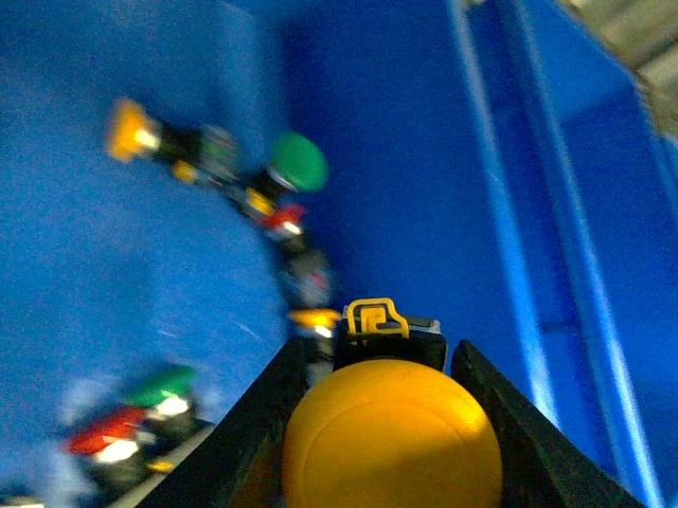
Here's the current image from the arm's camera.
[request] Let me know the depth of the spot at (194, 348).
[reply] 252 millimeters.
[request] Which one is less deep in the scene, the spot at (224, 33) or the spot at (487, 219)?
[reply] The spot at (487, 219).
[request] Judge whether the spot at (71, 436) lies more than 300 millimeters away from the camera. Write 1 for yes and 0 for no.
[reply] 0
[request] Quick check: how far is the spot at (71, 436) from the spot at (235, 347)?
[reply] 98 millimeters.
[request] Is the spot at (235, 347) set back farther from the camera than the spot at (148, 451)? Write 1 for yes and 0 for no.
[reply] 1
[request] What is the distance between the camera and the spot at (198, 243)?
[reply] 278 millimeters.
